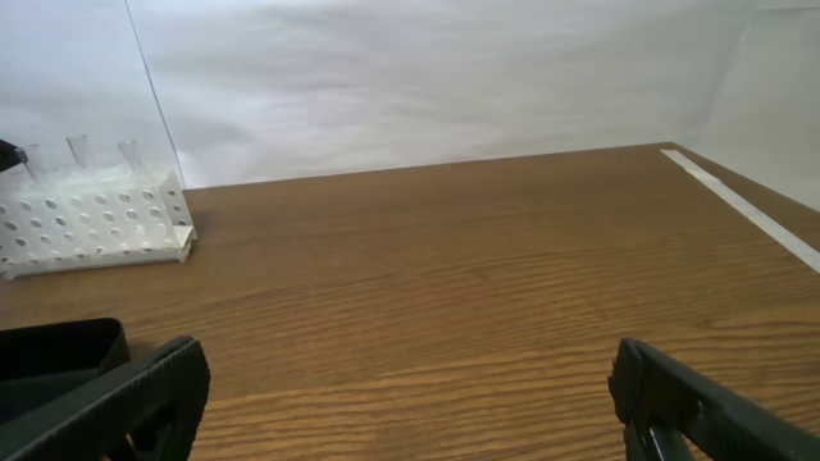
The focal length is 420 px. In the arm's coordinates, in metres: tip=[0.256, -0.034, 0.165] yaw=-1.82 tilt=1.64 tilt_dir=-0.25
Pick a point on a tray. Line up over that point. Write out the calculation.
Tray: at (58, 348)
Where the gripper would land: below the picture
Error right in the picture: about -0.277 m
Error up in the picture: about 0.135 m
Picture right, in the arm's axes = (cos(yaw), sin(yaw)) = (cos(-1.82), sin(-1.82)) = (-0.247, -0.969)
Picture up, in the arm's axes = (-sin(yaw), cos(yaw)) = (0.969, -0.247)
Move = error right * picture right + error up * picture up = -0.277 * (-0.247, -0.969) + 0.135 * (0.969, -0.247) = (0.199, 0.235) m
Goal = tip + move = (0.256, -0.034) + (0.199, 0.235) = (0.455, 0.201) m
Distance to move = sqrt(0.199^2 + 0.235^2) = 0.308 m
Already lined up (within 0.02 m)? 0.308 >= 0.02, so no
